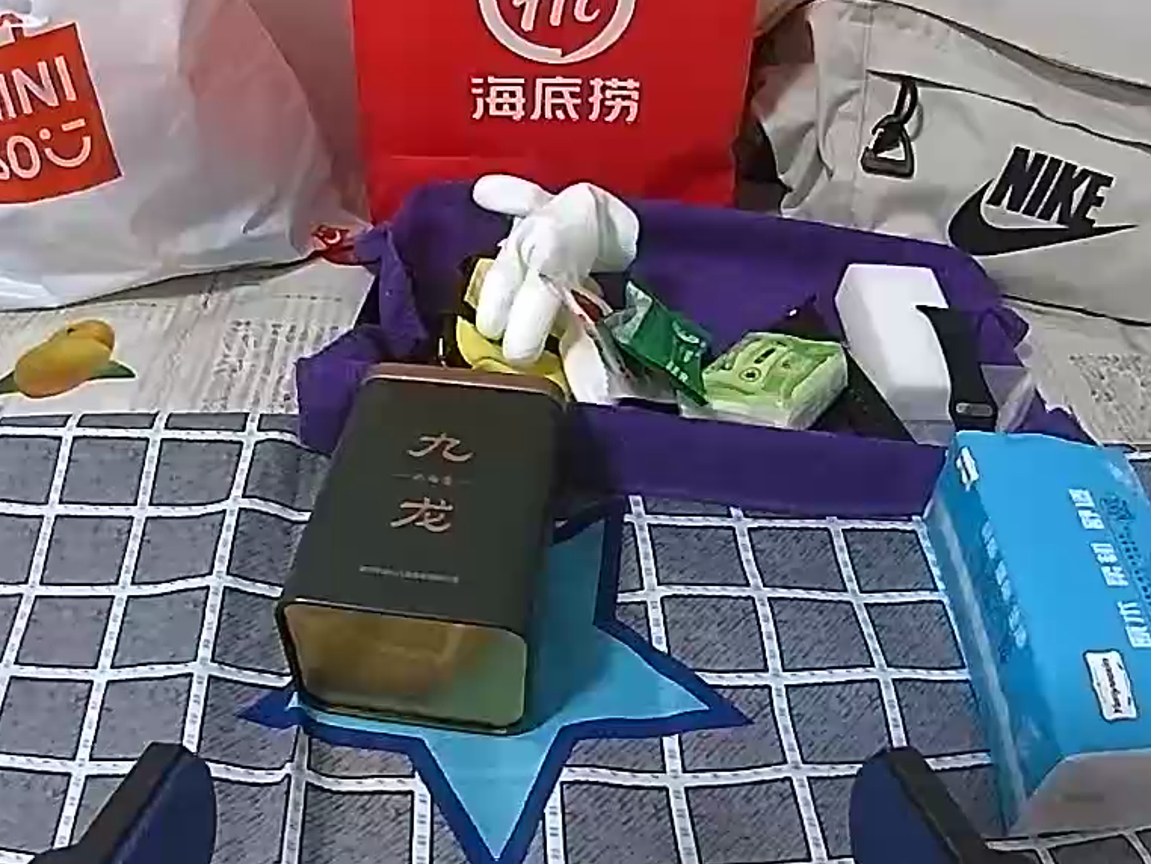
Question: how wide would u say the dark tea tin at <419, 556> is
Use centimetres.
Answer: The dark tea tin at <419, 556> is roughly 7.8 cm across.

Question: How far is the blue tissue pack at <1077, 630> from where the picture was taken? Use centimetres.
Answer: Relative to the camera, the blue tissue pack at <1077, 630> sits at a depth of 27.8 cm.

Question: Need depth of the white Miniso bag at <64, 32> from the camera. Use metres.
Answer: From where the picture was taken, the white Miniso bag at <64, 32> is about 0.358 m away.

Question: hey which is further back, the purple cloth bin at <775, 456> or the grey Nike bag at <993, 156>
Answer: Given the purple cloth bin at <775, 456> and the grey Nike bag at <993, 156>, the farther one from the lens is the grey Nike bag.

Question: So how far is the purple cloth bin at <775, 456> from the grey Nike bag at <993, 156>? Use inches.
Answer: Measured point to point, the purple cloth bin at <775, 456> and the grey Nike bag at <993, 156> are 11.4 in apart.

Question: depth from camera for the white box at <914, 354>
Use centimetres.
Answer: In this image, the depth of the white box at <914, 354> is roughly 41.4 cm.

